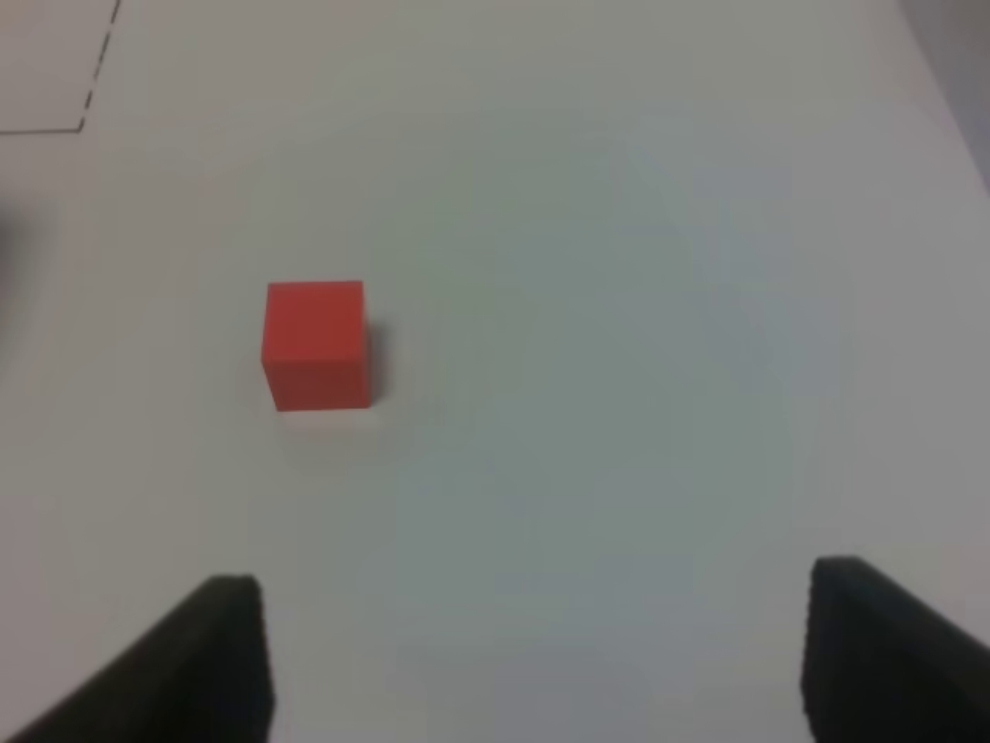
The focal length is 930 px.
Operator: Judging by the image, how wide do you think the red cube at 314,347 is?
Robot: To fit around the red cube at 314,347, the fingers should spread 4.2 centimeters.
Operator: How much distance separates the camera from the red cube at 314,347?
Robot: The z-distance from the camera to the red cube at 314,347 is 38.1 centimeters.
